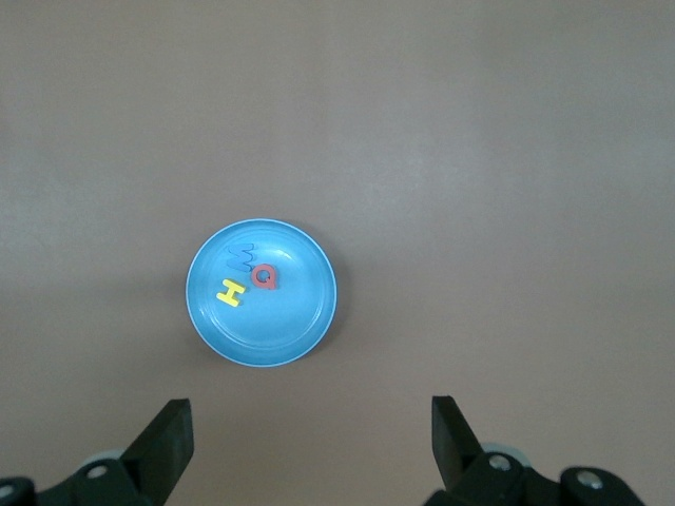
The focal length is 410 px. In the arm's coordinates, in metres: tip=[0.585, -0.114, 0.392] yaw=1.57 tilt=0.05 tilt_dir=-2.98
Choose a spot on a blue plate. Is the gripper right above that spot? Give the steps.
Blue plate: at (286, 322)
Where the gripper would land: (331, 280)
Error right in the picture ≈ -0.062 m
Error up in the picture ≈ -0.058 m
Picture right, in the arm's axes = (cos(yaw), sin(yaw)) = (cos(1.57), sin(1.57)) = (0.001, 1.000)
Picture up, in the arm's axes = (-sin(yaw), cos(yaw)) = (-1.000, 0.001)
Move = error right * picture right + error up * picture up = -0.062 * (0.001, 1.000) + (-0.058) * (-1.000, 0.001) = (0.058, -0.062) m
New position = tip + move = (0.585, -0.114) + (0.058, -0.062) = (0.643, -0.176) m
Distance to move = sqrt(0.058^2 + (-0.062)^2) = 0.085 m
Lined up (within 0.02 m)? 0.085 >= 0.02, so no
